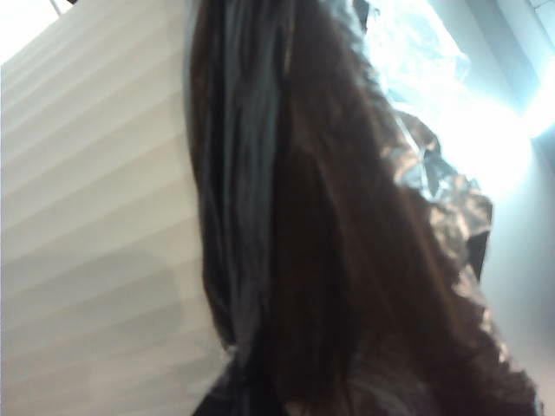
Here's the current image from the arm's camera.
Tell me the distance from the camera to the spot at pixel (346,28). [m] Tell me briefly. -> Close to 0.08 m.
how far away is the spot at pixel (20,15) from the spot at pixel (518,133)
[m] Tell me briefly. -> Roughly 5.22 m in a straight line.
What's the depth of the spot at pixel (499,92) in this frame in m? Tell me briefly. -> 4.72 m from the camera.
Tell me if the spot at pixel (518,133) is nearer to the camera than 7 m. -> Yes
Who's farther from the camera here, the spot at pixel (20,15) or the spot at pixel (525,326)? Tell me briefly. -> The spot at pixel (525,326) is further.
